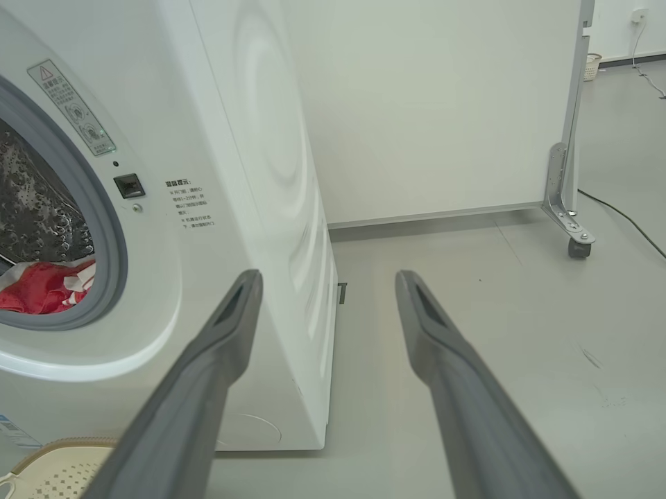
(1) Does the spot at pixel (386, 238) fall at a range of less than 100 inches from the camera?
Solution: Yep.
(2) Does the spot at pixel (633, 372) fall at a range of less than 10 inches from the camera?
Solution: Nope.
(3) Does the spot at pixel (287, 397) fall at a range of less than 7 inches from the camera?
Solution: Nope.
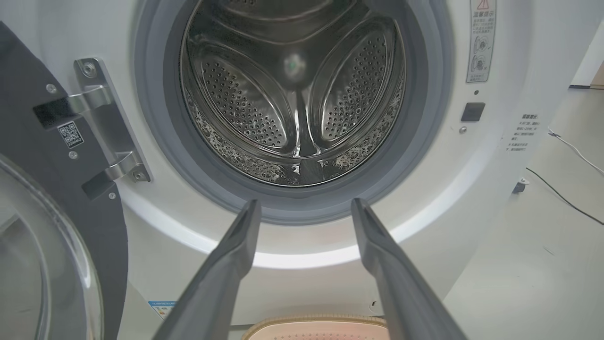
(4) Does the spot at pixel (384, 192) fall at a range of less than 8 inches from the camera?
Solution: Nope.
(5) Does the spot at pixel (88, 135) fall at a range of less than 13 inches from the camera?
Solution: Yep.
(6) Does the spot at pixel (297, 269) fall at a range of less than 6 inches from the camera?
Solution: Nope.
